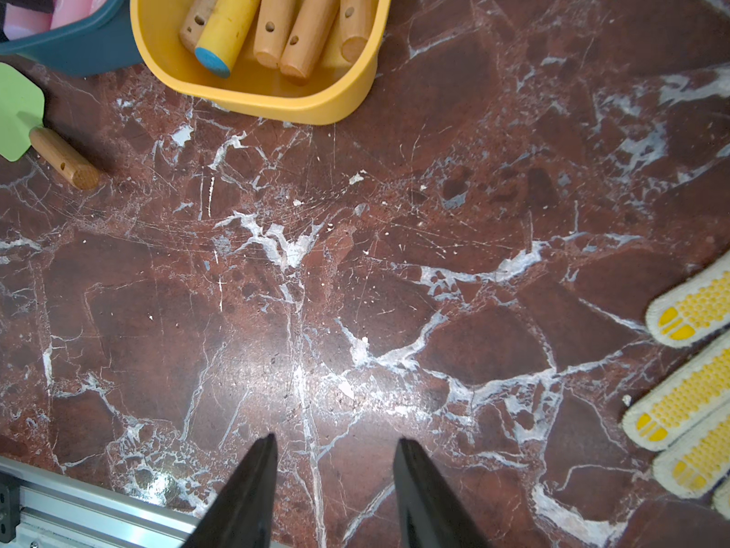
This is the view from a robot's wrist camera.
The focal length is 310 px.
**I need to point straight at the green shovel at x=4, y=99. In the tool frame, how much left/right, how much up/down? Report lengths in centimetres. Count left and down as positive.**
[32.5, -9.7]

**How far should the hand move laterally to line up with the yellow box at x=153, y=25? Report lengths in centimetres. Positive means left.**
12.3

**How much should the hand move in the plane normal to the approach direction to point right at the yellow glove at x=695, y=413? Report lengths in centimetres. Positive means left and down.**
[-23.8, 7.9]

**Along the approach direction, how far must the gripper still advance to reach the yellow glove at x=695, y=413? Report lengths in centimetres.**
8.3

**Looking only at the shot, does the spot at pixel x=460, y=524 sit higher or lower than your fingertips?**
lower

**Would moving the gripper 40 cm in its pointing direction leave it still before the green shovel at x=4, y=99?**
no

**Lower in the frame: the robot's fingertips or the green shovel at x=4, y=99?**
the robot's fingertips

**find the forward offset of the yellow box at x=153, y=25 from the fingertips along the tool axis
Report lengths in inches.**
7.5

